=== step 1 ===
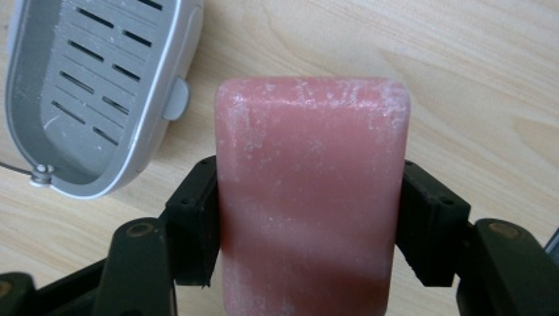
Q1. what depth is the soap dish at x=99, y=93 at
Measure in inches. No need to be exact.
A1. Around 6 in

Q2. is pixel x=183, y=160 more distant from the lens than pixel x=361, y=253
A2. Yep

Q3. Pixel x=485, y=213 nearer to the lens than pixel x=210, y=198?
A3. Nope

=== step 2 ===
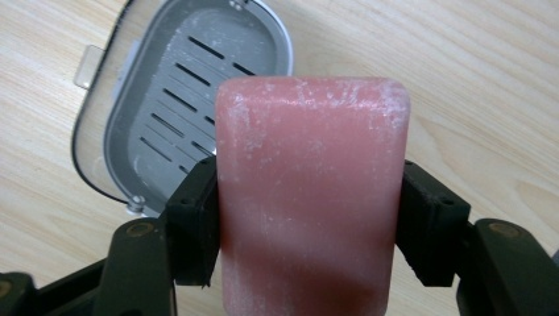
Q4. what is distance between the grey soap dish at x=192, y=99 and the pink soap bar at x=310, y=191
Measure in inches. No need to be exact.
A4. Around 4 in

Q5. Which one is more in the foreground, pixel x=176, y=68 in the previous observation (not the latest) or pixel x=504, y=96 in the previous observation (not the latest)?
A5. Pixel x=176, y=68 in the previous observation (not the latest)

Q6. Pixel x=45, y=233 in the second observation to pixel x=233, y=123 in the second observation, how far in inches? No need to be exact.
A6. Around 9 in

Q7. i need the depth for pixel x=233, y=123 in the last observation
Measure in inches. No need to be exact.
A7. Around 3 in

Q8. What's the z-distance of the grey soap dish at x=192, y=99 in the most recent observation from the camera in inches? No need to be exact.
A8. Around 6 in

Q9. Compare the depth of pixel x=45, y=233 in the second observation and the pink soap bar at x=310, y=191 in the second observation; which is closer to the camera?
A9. The pink soap bar at x=310, y=191 in the second observation

